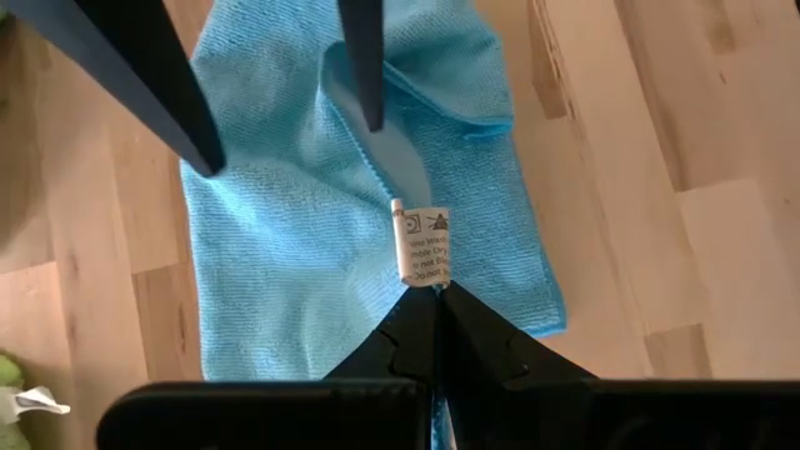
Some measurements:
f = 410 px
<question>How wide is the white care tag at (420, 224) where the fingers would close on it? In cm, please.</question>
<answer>1.3 centimeters</answer>
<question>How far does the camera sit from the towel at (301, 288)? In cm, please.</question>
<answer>20.9 centimeters</answer>
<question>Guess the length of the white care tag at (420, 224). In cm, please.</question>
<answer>1.8 centimeters</answer>
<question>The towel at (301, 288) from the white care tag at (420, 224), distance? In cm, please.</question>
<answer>12.9 centimeters</answer>
